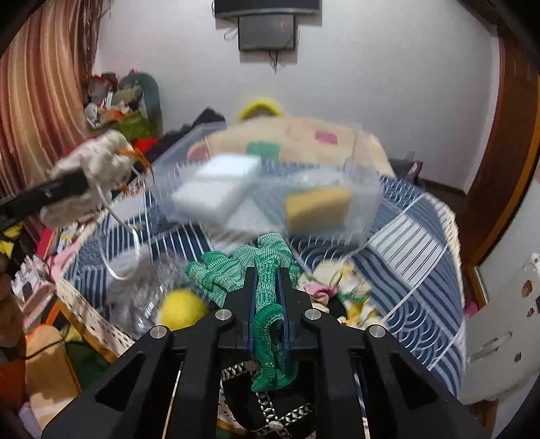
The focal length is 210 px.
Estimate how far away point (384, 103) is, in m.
1.18
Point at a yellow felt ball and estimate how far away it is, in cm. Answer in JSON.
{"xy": [182, 308], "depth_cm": 13.2}
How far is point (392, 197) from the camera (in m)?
0.24
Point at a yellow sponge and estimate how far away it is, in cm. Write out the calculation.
Location: (310, 211)
Opposite edges: (285, 213), (349, 205)
Span in pixels = sqrt((349 - 285)**2 + (213 - 205)**2) = 64 px
True span ~ 5.9 cm
Distance = focal length * true span / span in pixels = 210 * 5.9 / 64 = 19.4 cm
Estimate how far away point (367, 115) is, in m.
1.29
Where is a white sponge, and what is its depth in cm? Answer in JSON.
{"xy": [211, 197], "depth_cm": 20.7}
